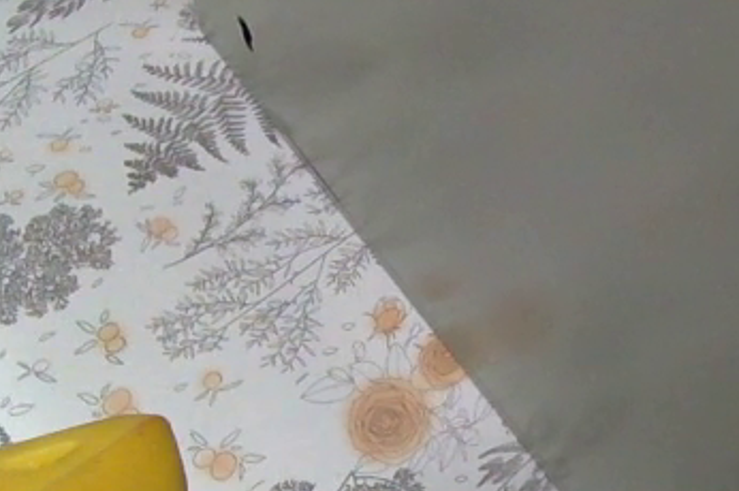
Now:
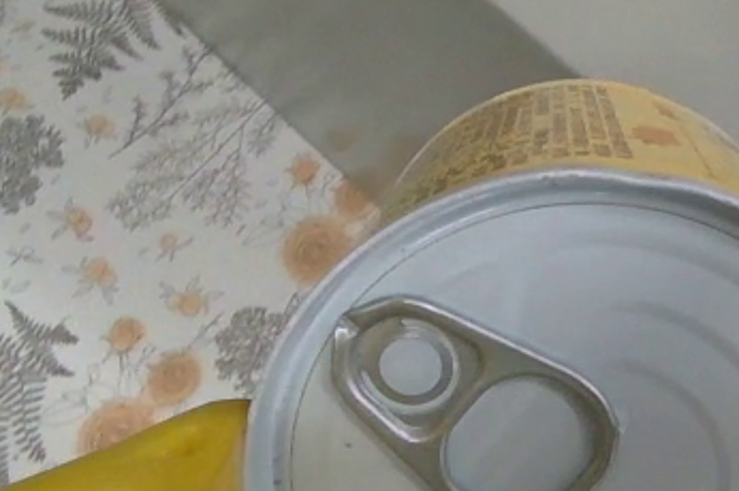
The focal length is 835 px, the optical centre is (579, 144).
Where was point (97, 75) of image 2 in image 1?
[172, 172]
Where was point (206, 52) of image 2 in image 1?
[298, 166]
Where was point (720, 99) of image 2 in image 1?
out of view
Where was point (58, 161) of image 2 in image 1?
[105, 262]
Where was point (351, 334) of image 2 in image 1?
moved
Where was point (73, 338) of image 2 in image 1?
hidden
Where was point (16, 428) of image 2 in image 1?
out of view
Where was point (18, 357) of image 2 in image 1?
out of view
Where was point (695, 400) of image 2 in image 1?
out of view
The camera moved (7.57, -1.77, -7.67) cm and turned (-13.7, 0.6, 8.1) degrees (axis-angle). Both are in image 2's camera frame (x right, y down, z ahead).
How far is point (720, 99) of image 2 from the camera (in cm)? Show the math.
Same point in image 1: out of view, so can't triangulate
Estimated depth ≈ 19.3 cm
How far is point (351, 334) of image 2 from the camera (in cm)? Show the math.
Same point in image 1: it moved, so can't triangulate
Estimated depth ≈ 8.4 cm
